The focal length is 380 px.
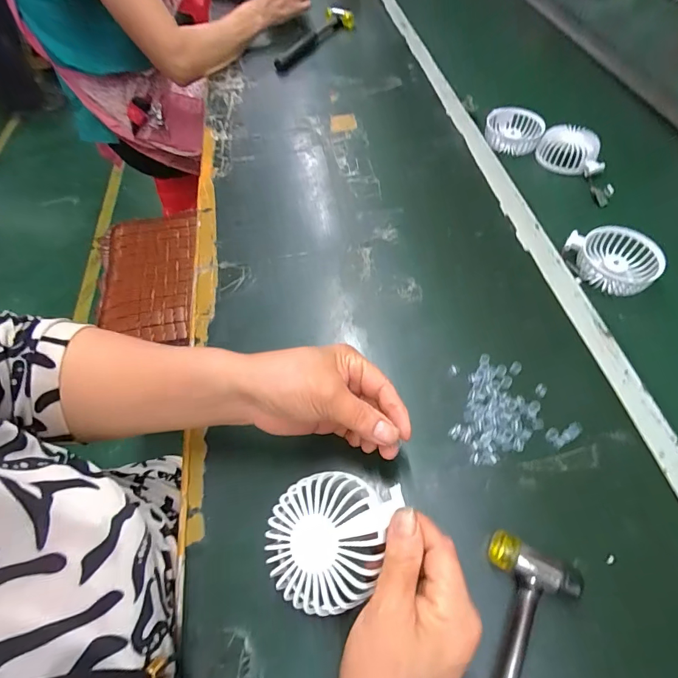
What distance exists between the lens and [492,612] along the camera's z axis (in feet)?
0.890

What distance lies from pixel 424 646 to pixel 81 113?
1.119 m

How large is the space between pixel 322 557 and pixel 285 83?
0.791 m

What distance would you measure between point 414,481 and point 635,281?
33.9cm

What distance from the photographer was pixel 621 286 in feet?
1.375

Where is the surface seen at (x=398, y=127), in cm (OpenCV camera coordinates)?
(10.0, -34.1, 61.4)

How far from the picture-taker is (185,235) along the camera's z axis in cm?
78.0

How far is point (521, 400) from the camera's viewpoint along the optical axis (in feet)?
1.134

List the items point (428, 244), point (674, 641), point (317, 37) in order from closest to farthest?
point (674, 641) → point (428, 244) → point (317, 37)

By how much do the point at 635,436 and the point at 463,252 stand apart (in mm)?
263

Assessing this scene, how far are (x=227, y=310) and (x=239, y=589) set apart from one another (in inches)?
10.54

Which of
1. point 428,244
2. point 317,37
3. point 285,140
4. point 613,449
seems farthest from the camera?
point 317,37

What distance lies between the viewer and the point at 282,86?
2.381 ft

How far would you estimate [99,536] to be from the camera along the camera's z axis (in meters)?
0.249

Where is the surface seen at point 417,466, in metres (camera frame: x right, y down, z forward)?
(0.071, 0.112, 0.335)

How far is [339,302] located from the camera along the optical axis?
1.444ft

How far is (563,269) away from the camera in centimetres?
44.1

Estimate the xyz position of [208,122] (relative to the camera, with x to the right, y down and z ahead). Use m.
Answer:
(-0.217, -0.368, 0.672)

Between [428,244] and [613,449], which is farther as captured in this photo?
[428,244]

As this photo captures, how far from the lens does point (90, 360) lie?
0.300 meters

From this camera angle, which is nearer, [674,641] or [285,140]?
[674,641]

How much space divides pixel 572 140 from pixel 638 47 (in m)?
1.273

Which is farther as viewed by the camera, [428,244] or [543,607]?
[428,244]
